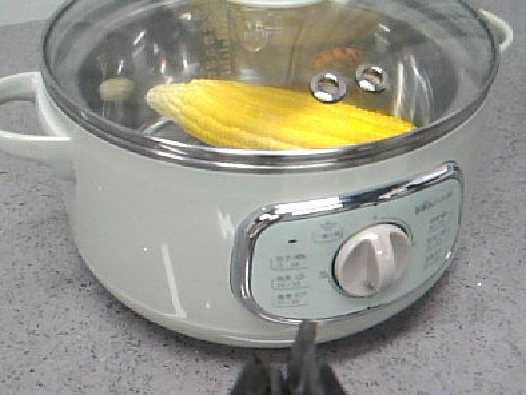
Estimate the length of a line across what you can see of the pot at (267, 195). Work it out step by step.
Physical size ≈ 21.1 cm
Opposite edges: (23, 158), (466, 158)
Size in pixels = 466 - 23 = 443 px
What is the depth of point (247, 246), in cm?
29.1
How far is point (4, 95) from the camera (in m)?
0.341
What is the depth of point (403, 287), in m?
0.331
